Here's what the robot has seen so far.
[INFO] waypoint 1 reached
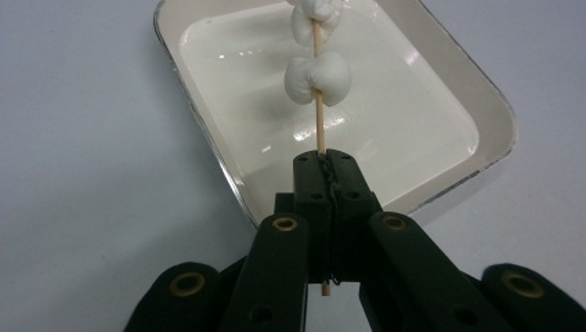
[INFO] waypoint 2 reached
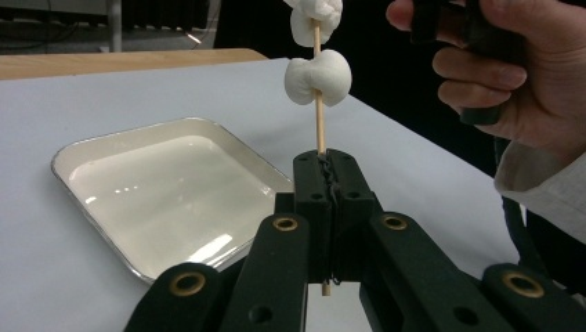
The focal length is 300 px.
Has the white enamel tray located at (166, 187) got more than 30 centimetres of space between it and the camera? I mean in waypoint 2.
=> No.
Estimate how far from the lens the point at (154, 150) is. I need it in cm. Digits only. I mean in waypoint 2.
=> 27.4
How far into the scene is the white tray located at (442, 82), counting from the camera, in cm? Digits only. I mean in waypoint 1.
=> 17.5
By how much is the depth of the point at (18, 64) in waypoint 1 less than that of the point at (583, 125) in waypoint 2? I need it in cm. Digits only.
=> 5.8
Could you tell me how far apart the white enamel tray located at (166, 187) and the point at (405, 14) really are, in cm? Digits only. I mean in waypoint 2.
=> 21.9
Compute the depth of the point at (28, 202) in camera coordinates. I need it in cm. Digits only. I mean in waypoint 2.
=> 19.8
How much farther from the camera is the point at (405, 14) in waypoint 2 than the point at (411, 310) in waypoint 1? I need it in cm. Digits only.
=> 14.7
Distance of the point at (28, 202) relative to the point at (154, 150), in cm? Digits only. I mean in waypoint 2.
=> 9.9
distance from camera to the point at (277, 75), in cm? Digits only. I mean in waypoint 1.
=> 15.8
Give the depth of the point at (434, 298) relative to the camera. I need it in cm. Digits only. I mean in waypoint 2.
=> 4.9
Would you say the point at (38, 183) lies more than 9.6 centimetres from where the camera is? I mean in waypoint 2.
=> Yes.
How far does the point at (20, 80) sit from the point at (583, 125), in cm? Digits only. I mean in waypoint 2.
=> 47.0
